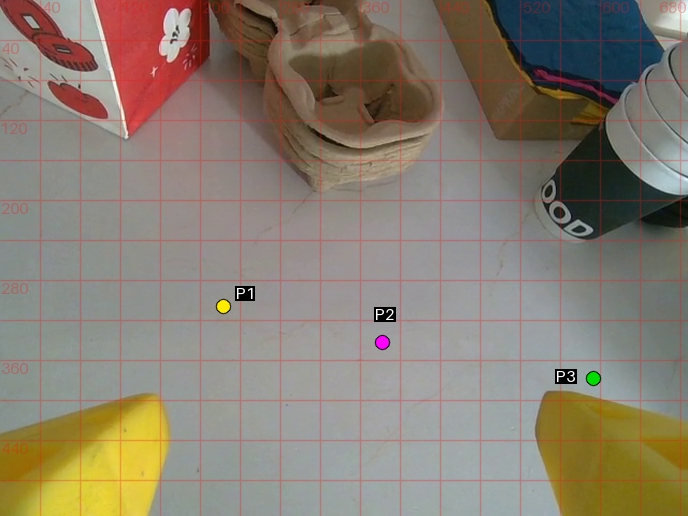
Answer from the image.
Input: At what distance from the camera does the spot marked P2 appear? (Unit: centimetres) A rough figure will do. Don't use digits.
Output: Twenty-eight centimetres
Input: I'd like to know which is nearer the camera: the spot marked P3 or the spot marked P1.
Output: The spot marked P1
